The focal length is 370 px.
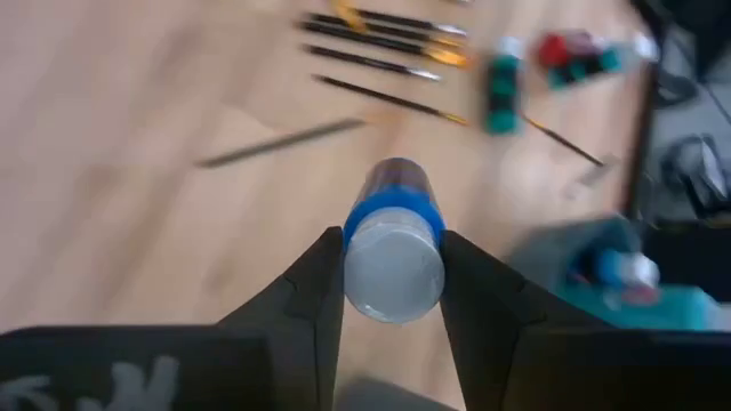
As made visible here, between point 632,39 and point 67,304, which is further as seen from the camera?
point 632,39

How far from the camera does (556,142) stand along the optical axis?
1.500ft

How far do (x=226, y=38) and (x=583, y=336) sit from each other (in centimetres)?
28.7

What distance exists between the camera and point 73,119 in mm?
217

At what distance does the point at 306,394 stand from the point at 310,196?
235 millimetres

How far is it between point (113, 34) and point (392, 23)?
22.1 cm

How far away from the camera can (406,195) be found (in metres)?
0.108

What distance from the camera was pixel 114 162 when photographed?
0.742ft

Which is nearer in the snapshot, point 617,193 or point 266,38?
point 266,38

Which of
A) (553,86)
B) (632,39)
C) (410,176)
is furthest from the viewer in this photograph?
(632,39)

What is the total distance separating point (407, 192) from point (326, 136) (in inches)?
7.94

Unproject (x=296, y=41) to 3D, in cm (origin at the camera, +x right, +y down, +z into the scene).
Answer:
(-5.2, -13.1, 29.0)

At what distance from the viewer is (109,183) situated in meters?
0.224

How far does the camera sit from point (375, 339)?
0.312m

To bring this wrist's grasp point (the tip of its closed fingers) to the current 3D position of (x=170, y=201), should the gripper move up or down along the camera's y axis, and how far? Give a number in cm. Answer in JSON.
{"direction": "up", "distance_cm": 2.2}

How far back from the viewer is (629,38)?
566 millimetres

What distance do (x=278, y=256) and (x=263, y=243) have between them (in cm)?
1.5

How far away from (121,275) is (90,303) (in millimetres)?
21

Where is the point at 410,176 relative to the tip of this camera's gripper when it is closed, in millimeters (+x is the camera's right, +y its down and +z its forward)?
(6, -29, 21)

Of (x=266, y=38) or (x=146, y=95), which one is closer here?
(x=146, y=95)

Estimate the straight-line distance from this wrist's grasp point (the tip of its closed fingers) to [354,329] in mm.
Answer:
211

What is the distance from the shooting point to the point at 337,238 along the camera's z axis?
0.098m

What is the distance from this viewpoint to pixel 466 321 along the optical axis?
0.081 meters

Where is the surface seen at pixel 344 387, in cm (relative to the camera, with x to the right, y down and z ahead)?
(-1.5, 14.4, 29.4)

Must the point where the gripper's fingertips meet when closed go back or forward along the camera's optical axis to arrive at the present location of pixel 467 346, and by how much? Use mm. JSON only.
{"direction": "back", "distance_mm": 28}

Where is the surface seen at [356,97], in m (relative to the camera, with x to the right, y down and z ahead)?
(-0.005, -0.094, 0.315)

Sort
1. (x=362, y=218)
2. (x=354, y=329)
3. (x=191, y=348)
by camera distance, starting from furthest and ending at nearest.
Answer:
(x=354, y=329)
(x=362, y=218)
(x=191, y=348)
